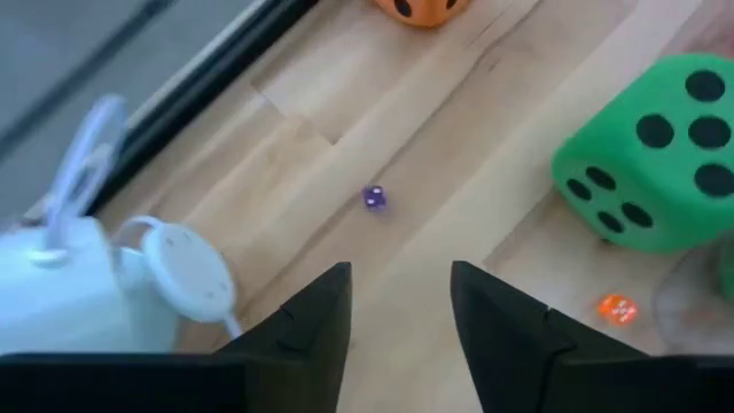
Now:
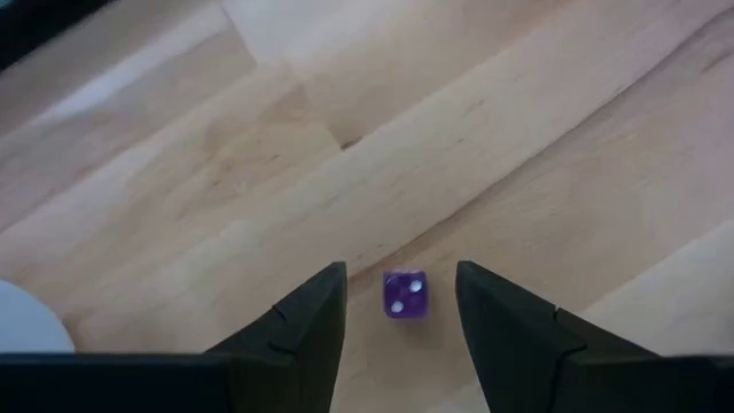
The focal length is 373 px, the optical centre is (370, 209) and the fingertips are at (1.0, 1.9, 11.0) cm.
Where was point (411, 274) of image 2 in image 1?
[374, 187]
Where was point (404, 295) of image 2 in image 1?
[373, 195]
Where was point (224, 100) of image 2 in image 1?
[273, 136]
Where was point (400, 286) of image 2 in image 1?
[370, 191]
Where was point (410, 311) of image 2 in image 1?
[377, 202]
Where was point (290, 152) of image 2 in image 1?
[309, 151]
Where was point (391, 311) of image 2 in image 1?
[368, 203]
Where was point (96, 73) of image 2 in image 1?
[208, 139]
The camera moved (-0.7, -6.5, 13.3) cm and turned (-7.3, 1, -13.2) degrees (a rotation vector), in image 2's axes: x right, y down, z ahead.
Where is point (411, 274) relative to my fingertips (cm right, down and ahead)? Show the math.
Match in image 1: (374, 187)
Lens distortion: small
With the camera's turn undone = (374, 187) rotated by (7.3, -1, 13.2) degrees = (378, 140)
Disparity in y = 140 - 274 = -134 px
Pixels from centre = 140 - 209 = -69 px
Depth = (focal length · move down - pixels from centre · move ahead) / disparity = (373 · (-6.5) - (-69) · 13.3) / (-134) = (-2424.5 - (-917.7)) / (-134) = -1506.8 / (-134) = 11.2 cm
Right of the camera = (x - centre x) · depth / focal length = (411 - 370) · 11.2 / 373 = 1.2 cm
Down from the camera = (y - centre y) · depth / focal length = (274 - 209) · 11.2 / 373 = 2.0 cm
From the fingertips = (right, down, depth) - fingertips = (1.2, 2.0, 11.2) - (1.0, 1.9, 11.0) = (0.2, 0.1, 0.2) cm
Between the fingers? yes
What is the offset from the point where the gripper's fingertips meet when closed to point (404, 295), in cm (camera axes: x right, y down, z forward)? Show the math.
Match in image 1: (373, 195)
Lens distortion: small
With the camera's turn undone = (373, 195) rotated by (7.3, -1, 13.2) degrees = (375, 148)
Disparity in y = 148 - 295 = -147 px
Pixels from centre = 148 - 209 = -61 px
Depth = (focal length · move down - pixels from centre · move ahead) / disparity = (373 · (-6.5) - (-61) · 13.3) / (-147) = (-2424.5 - (-811.3)) / (-147) = -1613.2 / (-147) = 11.0 cm
Right of the camera = (x - centre x) · depth / focal length = (404 - 370) · 11.0 / 373 = 1.0 cm
Down from the camera = (y - centre y) · depth / focal length = (295 - 209) · 11.0 / 373 = 2.5 cm
From the fingertips = (right, down, depth) - fingertips = (1.0, 2.5, 11.0) - (1.0, 1.9, 11.0) = (0.0, 0.6, 0.0) cm
Between the fingers? yes
